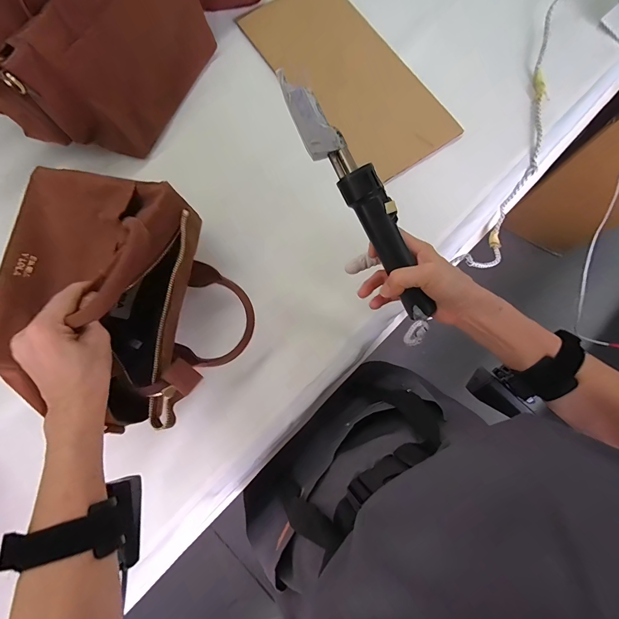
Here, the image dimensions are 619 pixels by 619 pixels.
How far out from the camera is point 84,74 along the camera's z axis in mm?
411

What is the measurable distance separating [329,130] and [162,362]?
0.943ft

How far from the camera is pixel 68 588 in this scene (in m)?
0.210

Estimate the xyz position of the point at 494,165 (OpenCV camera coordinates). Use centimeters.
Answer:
(29.5, -23.0, 53.0)

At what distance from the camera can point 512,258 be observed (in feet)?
5.098

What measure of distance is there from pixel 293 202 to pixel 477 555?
46.2cm

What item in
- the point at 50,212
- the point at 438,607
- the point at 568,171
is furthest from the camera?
the point at 568,171

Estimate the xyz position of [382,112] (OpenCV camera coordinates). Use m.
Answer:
(0.112, -0.301, 0.505)

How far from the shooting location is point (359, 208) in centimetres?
33.0

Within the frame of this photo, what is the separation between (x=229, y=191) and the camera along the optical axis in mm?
517

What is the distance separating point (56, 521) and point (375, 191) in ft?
1.205

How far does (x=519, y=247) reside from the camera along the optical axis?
1488 millimetres

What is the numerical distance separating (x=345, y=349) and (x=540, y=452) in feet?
0.900

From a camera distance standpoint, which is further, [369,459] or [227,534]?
[227,534]

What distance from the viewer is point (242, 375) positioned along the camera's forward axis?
507mm

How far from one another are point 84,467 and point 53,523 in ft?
0.121

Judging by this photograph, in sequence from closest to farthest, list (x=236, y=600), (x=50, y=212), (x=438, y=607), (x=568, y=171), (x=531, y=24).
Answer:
(x=438, y=607) → (x=50, y=212) → (x=236, y=600) → (x=531, y=24) → (x=568, y=171)

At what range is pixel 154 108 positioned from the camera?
49.9 cm

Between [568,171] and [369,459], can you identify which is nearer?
[369,459]

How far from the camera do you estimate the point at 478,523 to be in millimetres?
190

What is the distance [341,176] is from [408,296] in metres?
0.137

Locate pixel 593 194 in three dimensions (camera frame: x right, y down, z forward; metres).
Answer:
(0.935, -0.378, 1.092)
